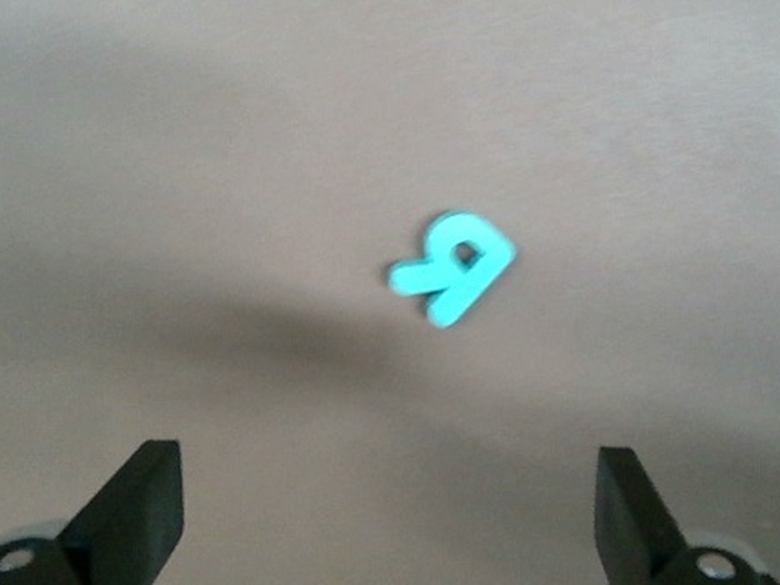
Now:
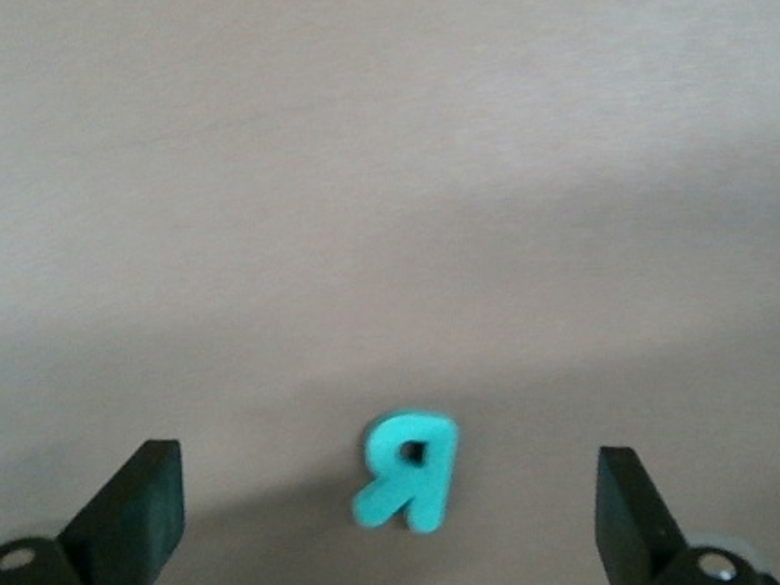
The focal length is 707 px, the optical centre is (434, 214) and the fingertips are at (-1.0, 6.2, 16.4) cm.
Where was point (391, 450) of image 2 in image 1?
[449, 243]
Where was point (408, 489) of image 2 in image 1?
[448, 279]
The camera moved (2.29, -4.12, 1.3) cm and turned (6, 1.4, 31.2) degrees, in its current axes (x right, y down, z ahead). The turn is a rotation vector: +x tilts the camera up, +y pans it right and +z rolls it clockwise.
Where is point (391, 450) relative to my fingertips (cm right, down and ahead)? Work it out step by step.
Match in image 1: (449, 243)
Lens distortion: small
Corrected for the turn = (449, 243) rotated by (-6, -1.4, -31.2) degrees = (465, 307)
Parallax in y = 307 - 450 = -143 px
Pixels from centre = 307 - 214 = 93 px
Depth = (focal length * move down - pixels from centre * move ahead) / parallax = (707 * (-4.12) - 93 * 1.3) / (-143) = (-2912.84 - 120.9) / (-143) = -3033.74 / (-143) = 21.2 cm
Right of the camera = (x - centre x) * depth / focal length = (391 - 434) * 21.2 / 707 = -1.3 cm
Down from the camera = (y - centre y) * depth / focal length = (450 - 214) * 21.2 / 707 = 7.1 cm
From the fingertips = (right, down, depth) - fingertips = (-1.3, 7.1, 21.2) - (-1.0, 6.2, 16.4) = (-0.3, 0.9, 4.8) cm
Between the fingers? no
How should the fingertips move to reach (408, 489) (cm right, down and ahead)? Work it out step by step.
Match in image 1: (448, 279)
Lens distortion: small
Corrected for the turn = (448, 279) rotated by (-6, -1.4, -31.2) degrees = (484, 339)
Parallax in y = 339 - 489 = -150 px
Pixels from centre = 339 - 214 = 125 px
Depth = (focal length * move down - pixels from centre * move ahead) / parallax = (707 * (-4.12) - 125 * 1.3) / (-150) = (-2912.84 - 162.5) / (-150) = -3075.34 / (-150) = 20.5 cm
Right of the camera = (x - centre x) * depth / focal length = (408 - 434) * 20.5 / 707 = -0.8 cm
Down from the camera = (y - centre y) * depth / focal length = (489 - 214) * 20.5 / 707 = 8.0 cm
From the fingertips = (right, down, depth) - fingertips = (-0.8, 8.0, 20.5) - (-1.0, 6.2, 16.4) = (0.2, 1.8, 4.1) cm
Between the fingers? no
